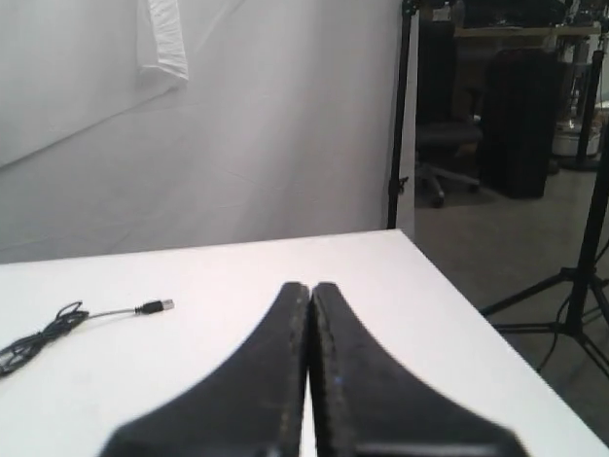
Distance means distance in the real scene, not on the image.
Q1. How long would a straight line from the point at x=474, y=59 to the point at x=471, y=189 be? Round it.
A1. 95 centimetres.

Q2. How long would a straight line from the point at x=493, y=347 to the point at x=247, y=79 be? Round it.
A2. 80 centimetres.

Q3. How long would a straight line from the point at x=100, y=100 to the point at x=259, y=195 be? Round it.
A3. 40 centimetres.

